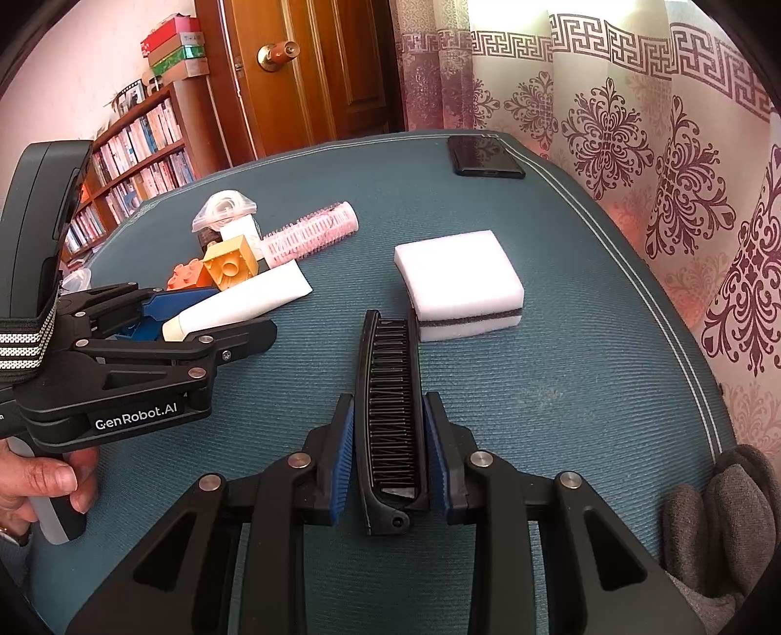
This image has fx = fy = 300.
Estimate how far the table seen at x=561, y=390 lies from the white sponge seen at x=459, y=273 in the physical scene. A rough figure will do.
3 inches

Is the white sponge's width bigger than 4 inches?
no

